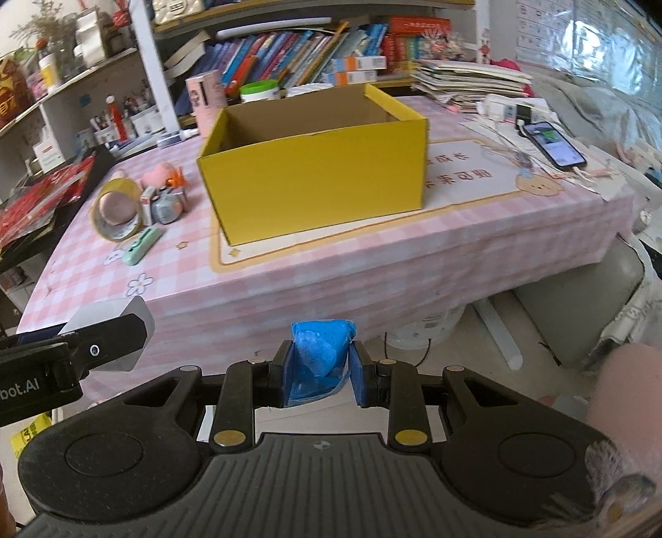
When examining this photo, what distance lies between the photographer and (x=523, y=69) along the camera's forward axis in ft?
3.046

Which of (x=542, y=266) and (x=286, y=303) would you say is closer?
(x=286, y=303)

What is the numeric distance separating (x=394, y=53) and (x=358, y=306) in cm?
84.0

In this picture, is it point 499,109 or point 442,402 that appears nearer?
point 442,402

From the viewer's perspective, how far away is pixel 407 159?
1.033 feet

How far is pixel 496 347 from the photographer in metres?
1.002

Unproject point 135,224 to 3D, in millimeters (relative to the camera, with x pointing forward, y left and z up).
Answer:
(413, 282, 77)

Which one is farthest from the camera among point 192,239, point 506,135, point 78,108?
point 78,108

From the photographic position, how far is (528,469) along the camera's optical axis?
4.0cm

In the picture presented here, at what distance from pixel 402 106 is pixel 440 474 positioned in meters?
0.379

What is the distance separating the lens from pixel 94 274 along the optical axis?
14.57 inches

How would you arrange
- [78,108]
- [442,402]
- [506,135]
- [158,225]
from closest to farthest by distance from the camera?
[442,402] < [158,225] < [506,135] < [78,108]

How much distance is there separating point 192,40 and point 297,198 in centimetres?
68.5

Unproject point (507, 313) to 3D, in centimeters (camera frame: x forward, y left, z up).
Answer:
(108.2, -76.2, -15.9)

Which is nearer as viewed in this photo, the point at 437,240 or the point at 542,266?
the point at 437,240

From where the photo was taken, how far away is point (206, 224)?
0.408m

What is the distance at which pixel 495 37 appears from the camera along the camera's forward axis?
2.871 ft

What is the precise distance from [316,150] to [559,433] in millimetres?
298

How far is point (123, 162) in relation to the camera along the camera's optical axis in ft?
2.309

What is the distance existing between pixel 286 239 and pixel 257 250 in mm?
36

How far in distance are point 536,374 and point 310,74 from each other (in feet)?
4.129

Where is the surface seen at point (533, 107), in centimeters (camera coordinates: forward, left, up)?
(51.8, -50.5, 39.4)

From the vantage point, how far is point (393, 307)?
41.9cm
